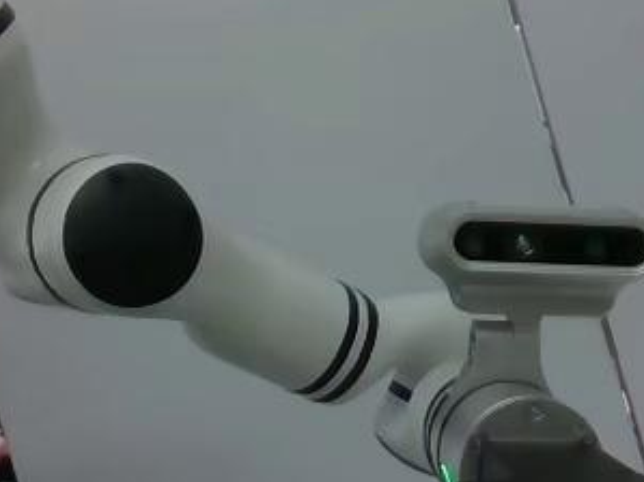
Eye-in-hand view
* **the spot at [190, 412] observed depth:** 0.864 meters
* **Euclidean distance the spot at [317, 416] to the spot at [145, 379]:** 0.116 meters
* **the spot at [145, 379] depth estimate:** 0.864 meters
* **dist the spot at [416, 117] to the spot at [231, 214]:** 0.136 meters
